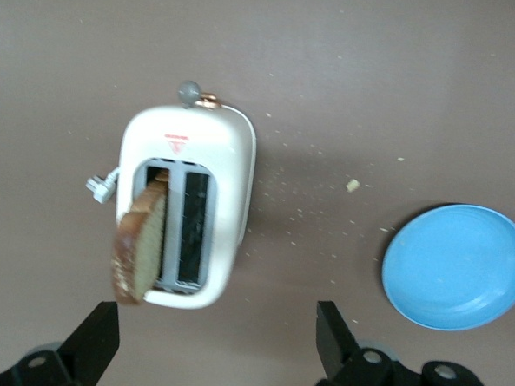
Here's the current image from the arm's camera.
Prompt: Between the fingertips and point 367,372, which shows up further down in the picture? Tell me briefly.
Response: Point 367,372 is further down in the picture.

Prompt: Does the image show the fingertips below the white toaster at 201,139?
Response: Yes.

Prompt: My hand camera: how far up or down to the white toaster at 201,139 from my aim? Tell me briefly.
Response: Roughly 8.9 centimeters up.

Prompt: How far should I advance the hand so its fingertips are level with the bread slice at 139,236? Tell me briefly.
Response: Close to 12.8 centimeters.

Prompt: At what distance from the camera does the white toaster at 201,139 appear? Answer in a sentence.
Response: It's about 32.6 centimeters away.

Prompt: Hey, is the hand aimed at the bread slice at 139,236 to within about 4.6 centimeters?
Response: no

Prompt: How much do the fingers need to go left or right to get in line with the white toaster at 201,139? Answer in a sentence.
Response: That's 2.8 centimeters left.

